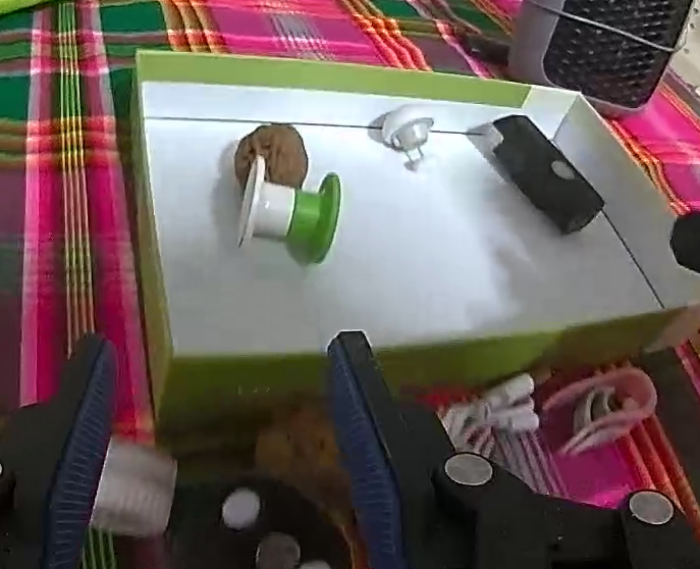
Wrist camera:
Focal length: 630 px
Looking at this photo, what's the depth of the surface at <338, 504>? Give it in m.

0.167

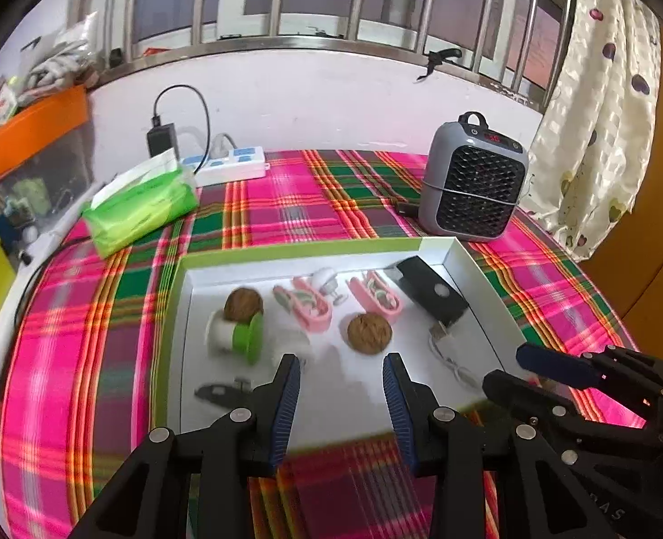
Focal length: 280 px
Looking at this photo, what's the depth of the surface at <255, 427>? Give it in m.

0.071

